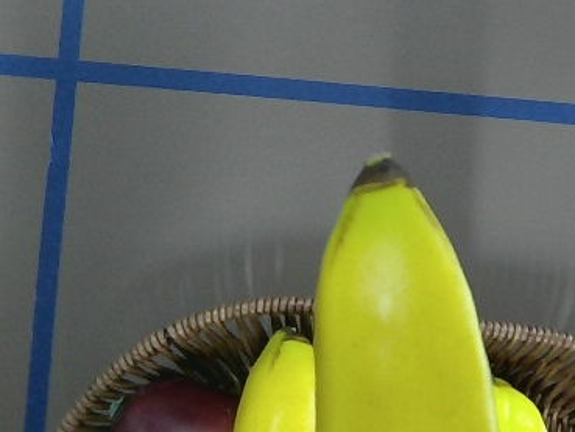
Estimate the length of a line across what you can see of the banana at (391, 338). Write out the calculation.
Real size ≈ 3.3 cm
Opposite edges: (313, 339), (480, 337)
Size in the image = √((480 − 313)² + (339 − 337)²) = 167 px
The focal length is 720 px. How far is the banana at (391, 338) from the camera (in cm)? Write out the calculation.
Distance from the camera = focal length × real size / size in the image = 720 × 3.3 / 167 = 14.2 cm
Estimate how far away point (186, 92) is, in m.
0.348
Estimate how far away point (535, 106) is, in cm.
35.2
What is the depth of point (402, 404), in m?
0.135
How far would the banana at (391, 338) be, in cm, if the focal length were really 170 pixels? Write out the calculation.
Distance from the camera = focal length × real size / size in the image = 170 × 3.3 / 167 = 3.4 cm
